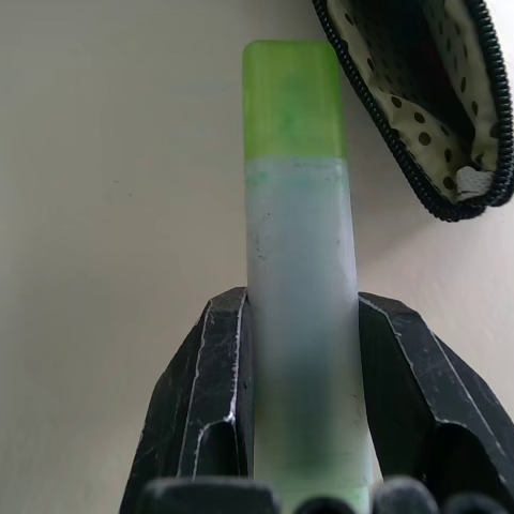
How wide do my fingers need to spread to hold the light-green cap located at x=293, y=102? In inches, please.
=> about 0.9 in
